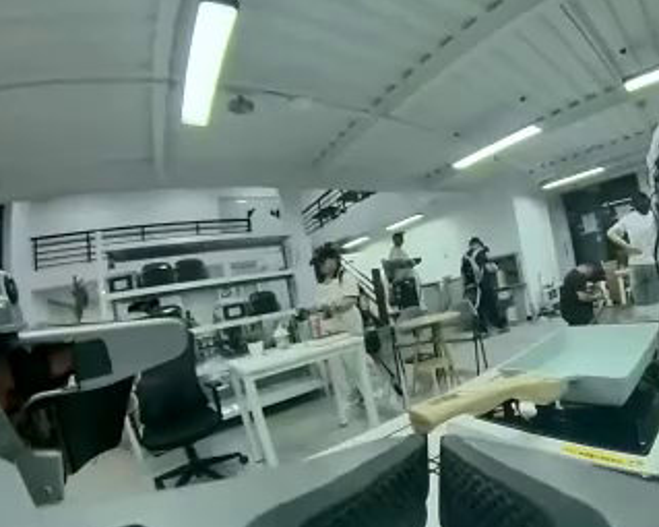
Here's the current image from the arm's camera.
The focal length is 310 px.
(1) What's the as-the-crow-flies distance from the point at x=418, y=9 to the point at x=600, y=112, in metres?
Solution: 2.79 m
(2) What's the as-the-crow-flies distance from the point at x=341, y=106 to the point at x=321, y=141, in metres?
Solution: 0.78 m
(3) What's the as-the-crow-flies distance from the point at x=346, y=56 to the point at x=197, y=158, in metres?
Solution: 2.36 m
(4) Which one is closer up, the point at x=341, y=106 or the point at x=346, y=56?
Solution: the point at x=346, y=56
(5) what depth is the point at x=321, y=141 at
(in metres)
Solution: 3.94 m
